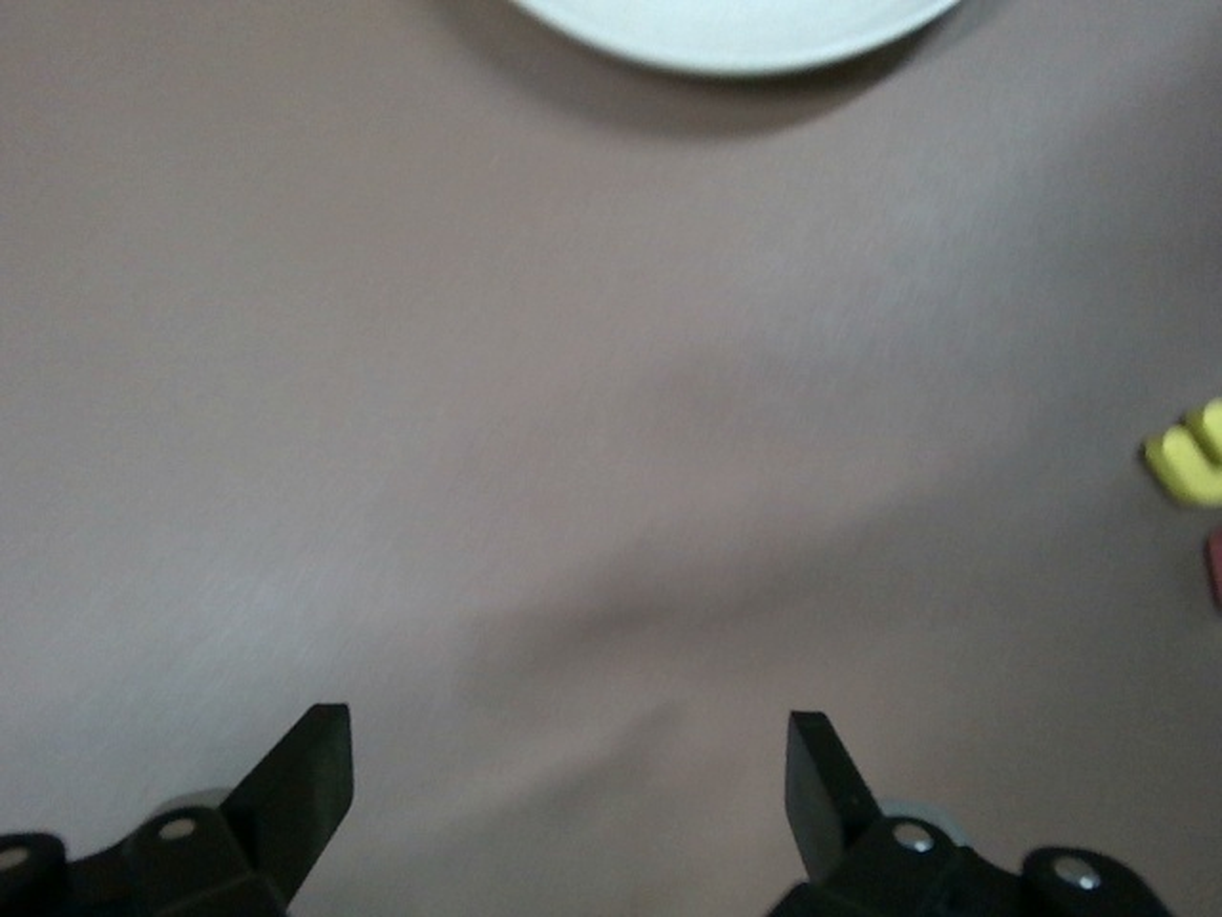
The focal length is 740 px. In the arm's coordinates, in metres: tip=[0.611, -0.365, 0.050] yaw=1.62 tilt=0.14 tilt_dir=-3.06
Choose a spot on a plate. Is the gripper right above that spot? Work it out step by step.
Plate: pixel (690, 37)
Where the gripper would land: (584, 685)
Offset right in the image ≈ 0.035 m
Offset up in the image ≈ 0.189 m
Image right, in the arm's axes = (cos(yaw), sin(yaw)) = (cos(1.62), sin(1.62)) = (-0.049, 0.999)
Image up, in the arm's axes = (-sin(yaw), cos(yaw)) = (-0.999, -0.049)
Move = offset right × image right + offset up × image up = 0.035 × (-0.049, 0.999) + 0.189 × (-0.999, -0.049) = (-0.191, 0.026) m
New position = tip + move = (0.611, -0.365) + (-0.191, 0.026) = (0.420, -0.339) m
Length of the move = √((-0.191)² + 0.026²) = 0.193 m
Lined up (within 0.02 m)? 0.193 ≥ 0.02, so no
